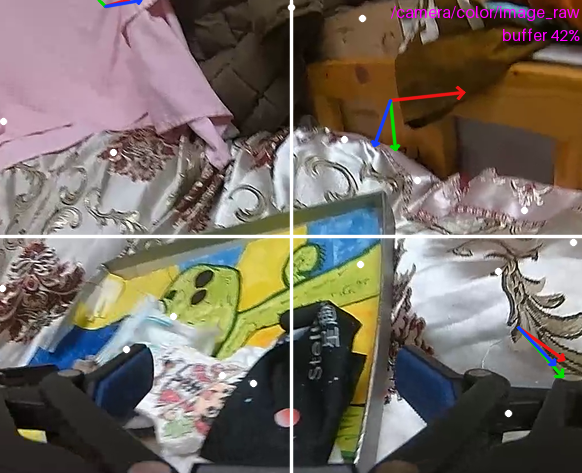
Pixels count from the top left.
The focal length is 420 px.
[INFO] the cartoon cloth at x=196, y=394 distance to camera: 21.7 cm
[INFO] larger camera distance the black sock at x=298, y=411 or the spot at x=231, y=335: the spot at x=231, y=335
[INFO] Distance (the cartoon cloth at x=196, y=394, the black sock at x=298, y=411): 6.1 cm
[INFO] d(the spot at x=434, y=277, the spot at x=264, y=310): 14.7 cm
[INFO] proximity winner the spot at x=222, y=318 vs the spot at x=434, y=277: the spot at x=434, y=277
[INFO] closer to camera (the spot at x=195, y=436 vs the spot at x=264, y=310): the spot at x=195, y=436
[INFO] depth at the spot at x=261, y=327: 33.5 cm
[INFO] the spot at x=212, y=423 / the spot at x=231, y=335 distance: 15.0 cm
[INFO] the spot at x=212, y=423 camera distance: 19.4 cm
